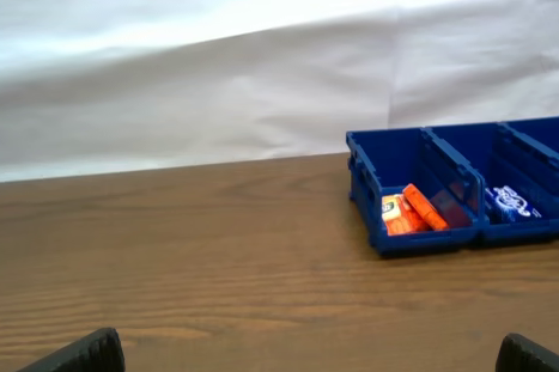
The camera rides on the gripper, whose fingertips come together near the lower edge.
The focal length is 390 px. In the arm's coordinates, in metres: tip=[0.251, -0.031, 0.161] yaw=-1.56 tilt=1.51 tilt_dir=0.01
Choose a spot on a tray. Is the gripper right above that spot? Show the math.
Tray: pixel (372, 206)
Spot straight below the gripper: below the picture
Gap right in the picture ≈ 0.052 m
Gap up in the picture ≈ 0.284 m
Picture right, in the arm's axes = (cos(yaw), sin(yaw)) = (cos(-1.56), sin(-1.56)) = (0.011, -1.000)
Picture up, in the arm's axes = (-sin(yaw), cos(yaw)) = (1.000, 0.011)
Move = gap right * picture right + gap up * picture up = 0.052 * (0.011, -1.000) + 0.284 * (1.000, 0.011) = (0.285, -0.049) m
Goal = tip + move = (0.251, -0.031) + (0.285, -0.049) = (0.536, -0.080) m
Length of the move = sqrt(0.285^2 + (-0.049)^2) = 0.289 m
Lined up (within 0.02 m)? 0.289 >= 0.02, so no
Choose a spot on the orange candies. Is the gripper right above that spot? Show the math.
Orange candies: pixel (420, 208)
Spot straight below the gripper: below the picture
Gap right in the picture ≈ 0.103 m
Gap up in the picture ≈ 0.294 m
Picture right, in the arm's axes = (cos(yaw), sin(yaw)) = (cos(-1.56), sin(-1.56)) = (0.011, -1.000)
Picture up, in the arm's axes = (-sin(yaw), cos(yaw)) = (1.000, 0.011)
Move = gap right * picture right + gap up * picture up = 0.103 * (0.011, -1.000) + 0.294 * (1.000, 0.011) = (0.295, -0.100) m
Goal = tip + move = (0.251, -0.031) + (0.295, -0.100) = (0.546, -0.131) m
Length of the move = sqrt(0.295^2 + (-0.100)^2) = 0.311 m
Lined up (within 0.02 m)? 0.311 >= 0.02, so no
